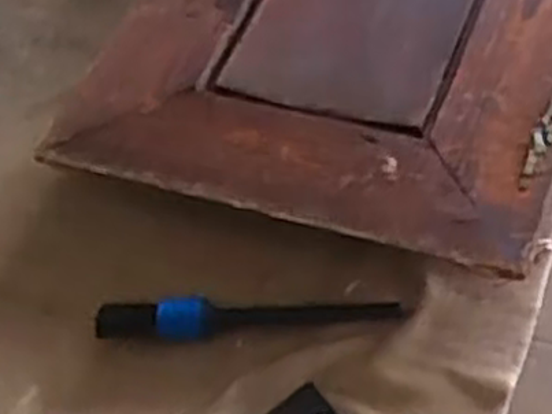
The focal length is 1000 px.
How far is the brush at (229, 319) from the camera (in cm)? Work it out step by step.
Opposite edges: (94, 319), (404, 319)
Physical size parallel to the image plane: about 22.6 cm
Apparent size = 404 - 94 = 310 px
Depth = focal length * physical size / apparent size = 1000 * 22.6 / 310 = 72.9 cm
